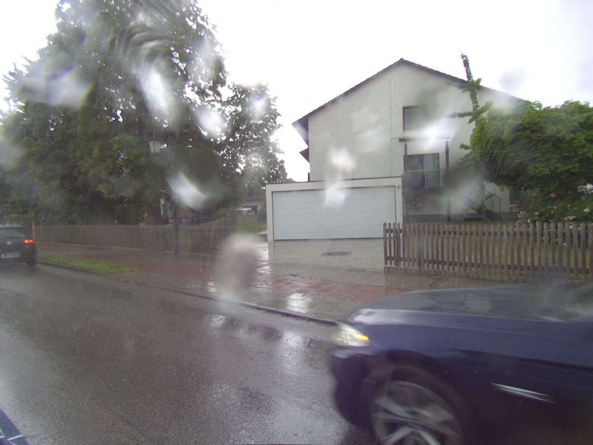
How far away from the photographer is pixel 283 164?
19.7 metres

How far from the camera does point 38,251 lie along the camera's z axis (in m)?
11.3

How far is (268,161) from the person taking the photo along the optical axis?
1980 cm

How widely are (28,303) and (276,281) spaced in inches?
193

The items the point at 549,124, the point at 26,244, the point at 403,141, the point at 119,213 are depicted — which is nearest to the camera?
the point at 549,124

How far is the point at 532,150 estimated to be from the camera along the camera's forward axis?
396 inches

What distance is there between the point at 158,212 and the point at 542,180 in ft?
52.6

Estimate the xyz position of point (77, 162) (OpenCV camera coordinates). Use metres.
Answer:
(-11.30, -3.02, 18.50)

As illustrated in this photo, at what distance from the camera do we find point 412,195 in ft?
71.4

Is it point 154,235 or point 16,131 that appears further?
point 16,131

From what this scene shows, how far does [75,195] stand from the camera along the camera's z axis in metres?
20.6

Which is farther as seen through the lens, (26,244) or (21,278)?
(26,244)

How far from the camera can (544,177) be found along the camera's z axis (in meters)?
10.5

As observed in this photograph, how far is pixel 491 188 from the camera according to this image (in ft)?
69.1

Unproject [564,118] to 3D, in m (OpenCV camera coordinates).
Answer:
(6.86, -2.60, 9.84)

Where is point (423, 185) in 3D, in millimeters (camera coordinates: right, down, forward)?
(7287, -2066, 21725)

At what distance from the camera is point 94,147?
16099mm

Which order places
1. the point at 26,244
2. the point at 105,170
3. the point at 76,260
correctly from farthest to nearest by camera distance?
the point at 105,170
the point at 76,260
the point at 26,244

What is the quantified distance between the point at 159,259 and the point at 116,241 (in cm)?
383

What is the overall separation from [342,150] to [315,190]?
21.7 feet

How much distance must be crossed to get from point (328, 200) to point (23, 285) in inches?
456

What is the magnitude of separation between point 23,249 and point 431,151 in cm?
1983

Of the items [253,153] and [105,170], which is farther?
[253,153]
